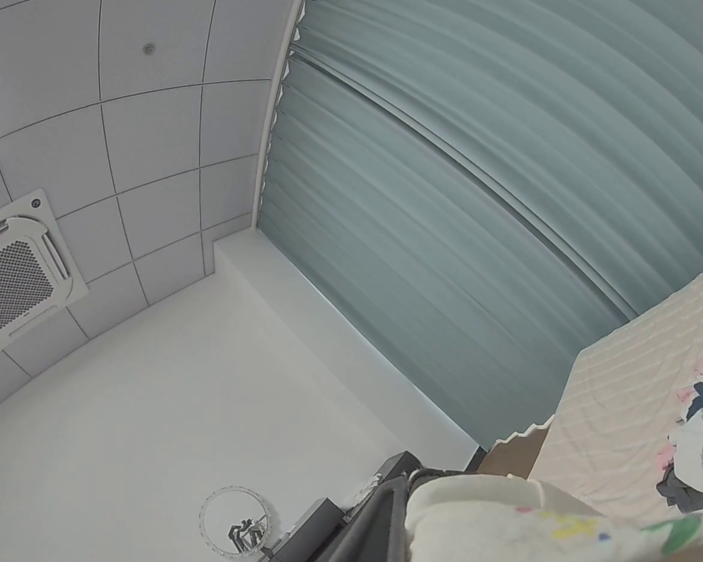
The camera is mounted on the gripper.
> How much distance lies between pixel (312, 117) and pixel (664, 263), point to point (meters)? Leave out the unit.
2.160
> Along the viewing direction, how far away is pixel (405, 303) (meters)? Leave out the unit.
2.122
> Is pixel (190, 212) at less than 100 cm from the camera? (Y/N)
N
